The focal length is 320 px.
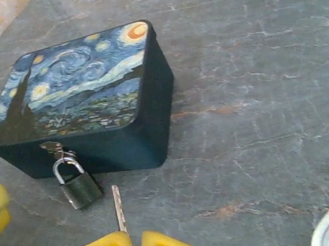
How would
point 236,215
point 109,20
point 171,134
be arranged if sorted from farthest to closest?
point 109,20
point 171,134
point 236,215

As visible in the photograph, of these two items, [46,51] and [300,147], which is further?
[46,51]

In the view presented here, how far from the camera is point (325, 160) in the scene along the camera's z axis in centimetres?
24.9

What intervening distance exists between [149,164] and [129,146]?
0.04 m

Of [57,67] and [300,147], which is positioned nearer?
[300,147]

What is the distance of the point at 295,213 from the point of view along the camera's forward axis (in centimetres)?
23.4

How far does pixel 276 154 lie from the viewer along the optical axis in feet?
0.87

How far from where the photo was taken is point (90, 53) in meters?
0.31

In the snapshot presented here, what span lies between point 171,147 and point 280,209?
0.366 feet

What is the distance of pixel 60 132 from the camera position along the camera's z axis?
0.26 meters

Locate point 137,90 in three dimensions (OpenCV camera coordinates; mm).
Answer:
(-22, -26, 256)

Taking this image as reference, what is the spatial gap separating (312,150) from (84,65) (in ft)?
0.70

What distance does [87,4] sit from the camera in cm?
53.8

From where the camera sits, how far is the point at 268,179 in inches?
10.04

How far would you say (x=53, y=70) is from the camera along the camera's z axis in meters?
0.32

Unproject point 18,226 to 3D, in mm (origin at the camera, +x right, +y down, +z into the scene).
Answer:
(-152, 108, 315)

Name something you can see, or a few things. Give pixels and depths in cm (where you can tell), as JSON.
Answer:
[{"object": "key", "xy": [118, 209]}, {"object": "blue painted tin", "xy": [80, 92], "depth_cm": 28.0}, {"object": "padlock", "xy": [77, 187], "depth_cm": 29.1}]

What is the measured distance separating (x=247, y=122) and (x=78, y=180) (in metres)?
0.16
